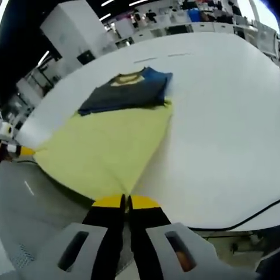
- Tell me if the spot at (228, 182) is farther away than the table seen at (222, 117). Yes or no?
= No
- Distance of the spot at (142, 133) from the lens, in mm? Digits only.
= 216
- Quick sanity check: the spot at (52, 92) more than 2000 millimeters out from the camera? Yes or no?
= No
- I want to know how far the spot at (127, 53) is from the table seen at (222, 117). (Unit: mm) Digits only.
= 816
